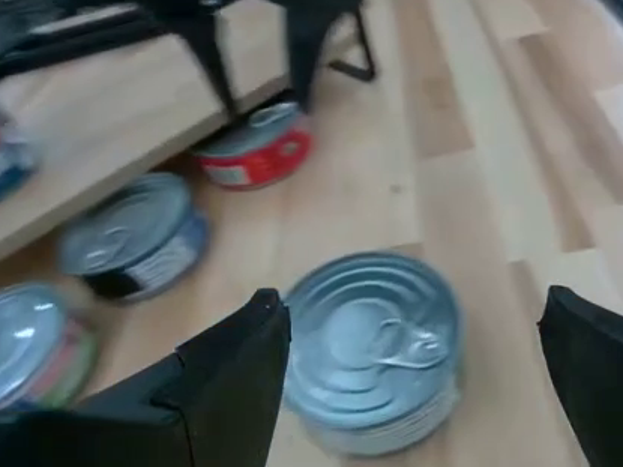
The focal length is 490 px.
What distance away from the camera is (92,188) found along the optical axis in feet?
1.109

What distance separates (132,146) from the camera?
0.358m

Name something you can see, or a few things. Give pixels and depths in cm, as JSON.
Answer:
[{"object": "tin", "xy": [373, 347], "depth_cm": 19.6}]

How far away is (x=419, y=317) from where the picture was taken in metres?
0.197

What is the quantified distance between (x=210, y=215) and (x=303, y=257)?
0.092 metres

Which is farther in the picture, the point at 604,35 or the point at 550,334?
the point at 604,35

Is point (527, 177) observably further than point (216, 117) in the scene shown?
No

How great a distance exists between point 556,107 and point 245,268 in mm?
235

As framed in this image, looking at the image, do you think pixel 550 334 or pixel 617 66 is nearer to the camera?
pixel 550 334

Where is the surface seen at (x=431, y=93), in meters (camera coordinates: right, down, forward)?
(0.095, -0.110, 0.374)

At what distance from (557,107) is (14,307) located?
361 millimetres

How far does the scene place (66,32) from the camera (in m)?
0.730

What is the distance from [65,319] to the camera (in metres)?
0.277

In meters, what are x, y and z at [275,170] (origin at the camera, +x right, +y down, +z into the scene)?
(-0.024, -0.044, 0.348)

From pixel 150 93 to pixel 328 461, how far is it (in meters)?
0.325

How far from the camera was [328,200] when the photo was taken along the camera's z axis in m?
0.324

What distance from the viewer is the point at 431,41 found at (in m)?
0.435

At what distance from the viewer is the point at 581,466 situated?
0.170 m
